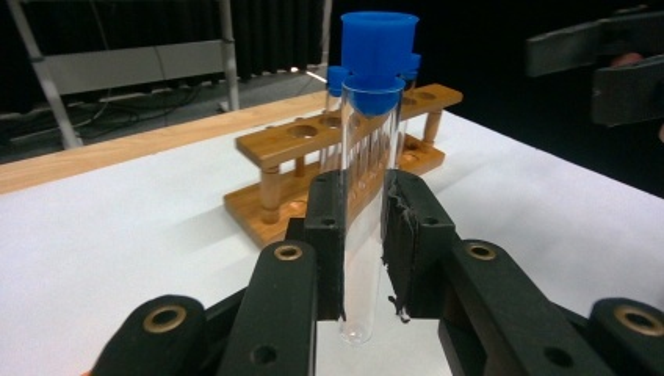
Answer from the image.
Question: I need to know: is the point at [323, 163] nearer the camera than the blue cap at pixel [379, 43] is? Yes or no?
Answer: No

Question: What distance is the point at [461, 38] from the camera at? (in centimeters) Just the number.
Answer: 101.1

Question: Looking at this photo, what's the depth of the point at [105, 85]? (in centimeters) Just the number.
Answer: 145.2

